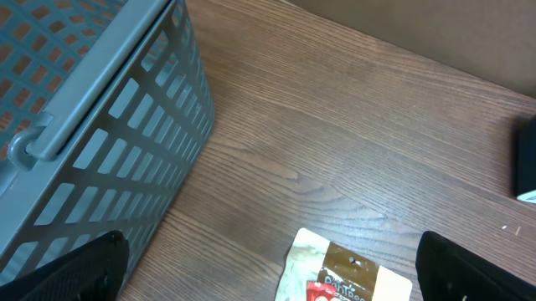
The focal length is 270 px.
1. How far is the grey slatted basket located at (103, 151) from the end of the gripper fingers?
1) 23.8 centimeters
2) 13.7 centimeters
2
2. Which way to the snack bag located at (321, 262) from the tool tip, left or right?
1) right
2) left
1
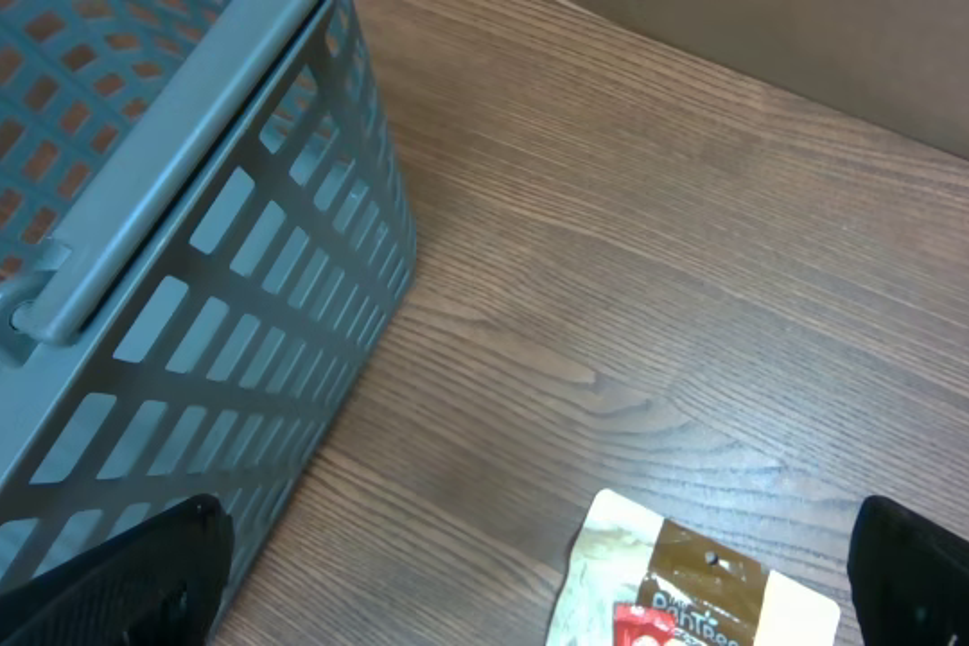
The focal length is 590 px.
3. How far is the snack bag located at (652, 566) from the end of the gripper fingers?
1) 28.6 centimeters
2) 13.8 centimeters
1
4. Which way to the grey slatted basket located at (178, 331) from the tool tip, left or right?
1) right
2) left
2
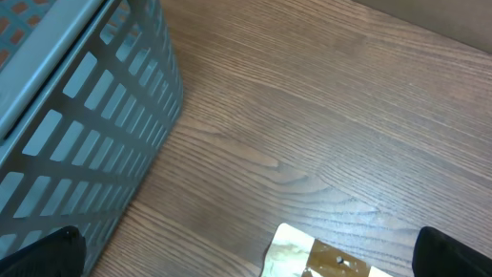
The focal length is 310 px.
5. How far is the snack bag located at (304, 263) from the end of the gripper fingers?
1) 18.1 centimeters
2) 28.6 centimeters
2
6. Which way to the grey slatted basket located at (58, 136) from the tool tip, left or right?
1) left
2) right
1
